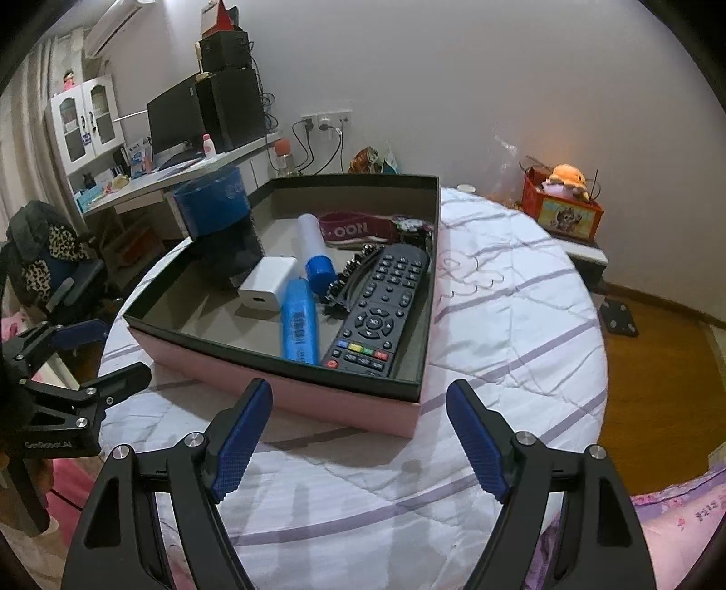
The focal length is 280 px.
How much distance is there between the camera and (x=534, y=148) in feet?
2.732

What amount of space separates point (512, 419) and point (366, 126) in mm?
1220

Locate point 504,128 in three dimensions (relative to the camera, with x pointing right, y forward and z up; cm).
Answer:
(58.9, 82.7, 73.2)

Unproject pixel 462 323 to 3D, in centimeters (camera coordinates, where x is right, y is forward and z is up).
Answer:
(8.1, 20.5, -1.0)

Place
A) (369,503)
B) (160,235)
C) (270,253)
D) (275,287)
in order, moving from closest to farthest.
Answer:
(369,503)
(275,287)
(270,253)
(160,235)

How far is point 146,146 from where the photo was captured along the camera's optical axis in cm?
124.5

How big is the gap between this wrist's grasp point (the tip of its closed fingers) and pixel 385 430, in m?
0.038

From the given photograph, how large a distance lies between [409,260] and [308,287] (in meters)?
0.089

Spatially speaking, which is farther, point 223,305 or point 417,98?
point 417,98

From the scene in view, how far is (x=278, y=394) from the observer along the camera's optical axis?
14.9 centimetres

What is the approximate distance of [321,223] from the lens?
292 millimetres

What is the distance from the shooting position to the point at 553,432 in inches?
5.18

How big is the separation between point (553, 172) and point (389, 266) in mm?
1086

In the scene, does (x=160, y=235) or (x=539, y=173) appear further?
(x=160, y=235)

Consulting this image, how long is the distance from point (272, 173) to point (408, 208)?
3.525 ft

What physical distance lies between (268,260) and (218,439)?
0.202 meters

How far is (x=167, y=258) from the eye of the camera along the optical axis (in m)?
0.339

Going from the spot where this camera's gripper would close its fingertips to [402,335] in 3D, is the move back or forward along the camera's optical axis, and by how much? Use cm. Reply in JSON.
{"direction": "forward", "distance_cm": 6.4}

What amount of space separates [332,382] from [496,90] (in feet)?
3.949

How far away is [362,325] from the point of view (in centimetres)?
19.4

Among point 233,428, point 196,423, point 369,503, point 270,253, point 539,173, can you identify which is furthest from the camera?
point 539,173

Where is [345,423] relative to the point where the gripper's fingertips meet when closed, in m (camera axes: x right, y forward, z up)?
(-0.008, 0.022, -0.028)

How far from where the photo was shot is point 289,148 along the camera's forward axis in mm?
1035

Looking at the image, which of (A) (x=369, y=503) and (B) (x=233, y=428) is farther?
(A) (x=369, y=503)

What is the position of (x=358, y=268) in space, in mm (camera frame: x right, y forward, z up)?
(0, 243, 37)

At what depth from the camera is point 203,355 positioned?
0.150 meters

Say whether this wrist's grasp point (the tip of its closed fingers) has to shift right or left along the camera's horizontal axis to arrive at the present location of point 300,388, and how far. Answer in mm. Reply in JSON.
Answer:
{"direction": "left", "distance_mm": 30}
